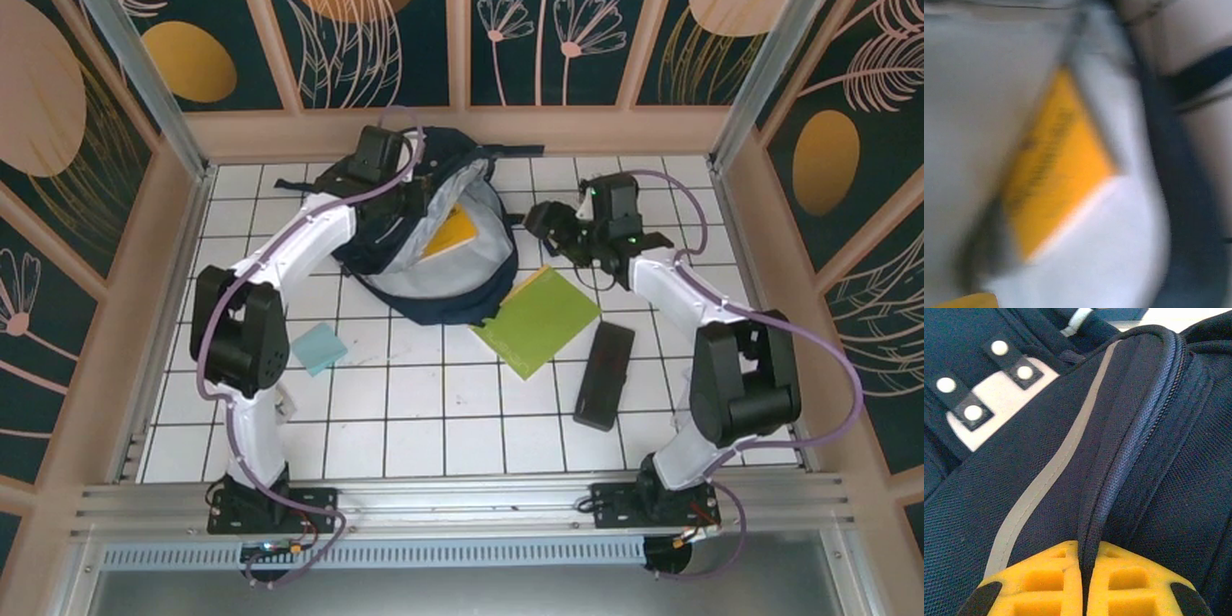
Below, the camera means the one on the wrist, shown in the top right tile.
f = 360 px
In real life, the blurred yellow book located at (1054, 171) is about 0.13 m long.
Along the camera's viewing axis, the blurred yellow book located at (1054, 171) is 0.28 m out.
